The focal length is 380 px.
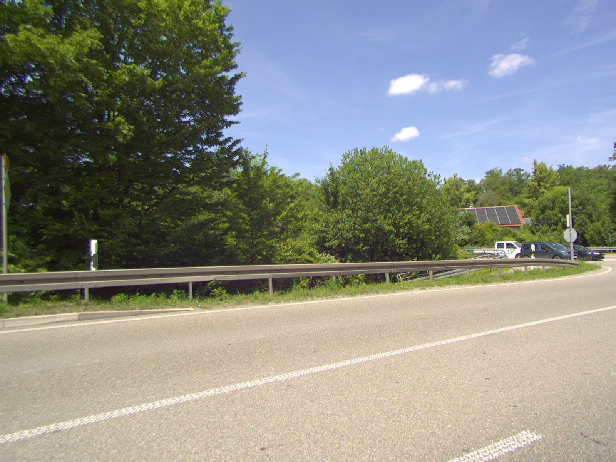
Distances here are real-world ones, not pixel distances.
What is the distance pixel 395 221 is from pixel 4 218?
60.5 feet

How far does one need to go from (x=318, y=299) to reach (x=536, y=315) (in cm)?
433

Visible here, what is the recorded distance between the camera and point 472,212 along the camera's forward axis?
200 feet

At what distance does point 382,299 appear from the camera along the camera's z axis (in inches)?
335

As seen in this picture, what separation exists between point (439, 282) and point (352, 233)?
967 cm

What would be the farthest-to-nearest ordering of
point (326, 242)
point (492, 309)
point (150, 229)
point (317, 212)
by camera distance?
1. point (317, 212)
2. point (326, 242)
3. point (150, 229)
4. point (492, 309)

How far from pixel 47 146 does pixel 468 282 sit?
12.2 meters

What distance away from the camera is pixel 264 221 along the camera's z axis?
13005 millimetres

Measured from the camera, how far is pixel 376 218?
2031cm

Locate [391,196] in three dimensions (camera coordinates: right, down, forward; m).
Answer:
(5.01, -2.02, 22.91)

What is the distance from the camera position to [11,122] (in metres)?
8.42

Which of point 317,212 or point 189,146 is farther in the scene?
point 317,212

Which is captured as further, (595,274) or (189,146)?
(595,274)

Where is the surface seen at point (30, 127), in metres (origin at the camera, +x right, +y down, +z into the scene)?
(-6.19, -2.23, 8.35)

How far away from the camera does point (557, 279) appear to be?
44.8ft

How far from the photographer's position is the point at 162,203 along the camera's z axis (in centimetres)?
1075

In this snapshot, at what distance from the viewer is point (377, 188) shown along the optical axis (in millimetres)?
21431

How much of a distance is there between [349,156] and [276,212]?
1162cm

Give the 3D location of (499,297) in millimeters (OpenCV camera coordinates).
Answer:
(4660, 1562, 9324)

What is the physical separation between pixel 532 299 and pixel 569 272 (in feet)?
29.6

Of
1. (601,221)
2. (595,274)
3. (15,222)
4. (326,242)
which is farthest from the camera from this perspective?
(601,221)

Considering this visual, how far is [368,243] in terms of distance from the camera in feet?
74.5
